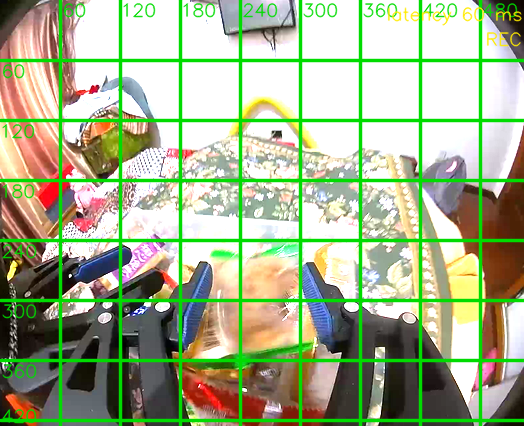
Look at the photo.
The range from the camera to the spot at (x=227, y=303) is 12.8 cm.
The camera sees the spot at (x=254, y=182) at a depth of 39.5 cm.
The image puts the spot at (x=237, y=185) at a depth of 36.2 cm.
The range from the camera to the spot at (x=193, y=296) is 7.9 cm.
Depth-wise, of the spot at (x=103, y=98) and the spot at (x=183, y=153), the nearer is the spot at (x=183, y=153).
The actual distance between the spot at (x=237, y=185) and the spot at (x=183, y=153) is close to 54.3 cm.
